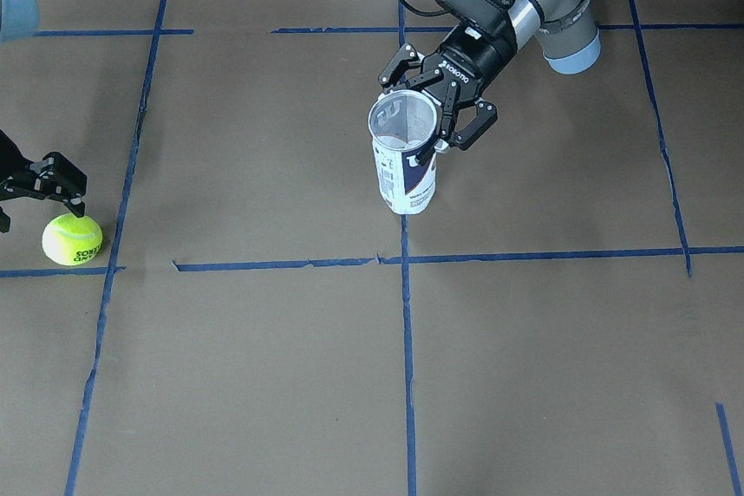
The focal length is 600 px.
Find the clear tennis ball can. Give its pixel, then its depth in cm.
(402, 121), 73.8 cm
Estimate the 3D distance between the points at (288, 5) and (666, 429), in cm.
85.8
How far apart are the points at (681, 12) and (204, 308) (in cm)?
89.6
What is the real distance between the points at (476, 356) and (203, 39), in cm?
66.0
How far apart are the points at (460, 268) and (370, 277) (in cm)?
12.5
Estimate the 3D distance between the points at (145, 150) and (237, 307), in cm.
28.5
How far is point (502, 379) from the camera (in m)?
0.776
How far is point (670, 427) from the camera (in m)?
0.757
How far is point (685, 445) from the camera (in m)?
0.748
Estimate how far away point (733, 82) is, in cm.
98.0
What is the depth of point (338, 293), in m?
0.810
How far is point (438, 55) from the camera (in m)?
0.701
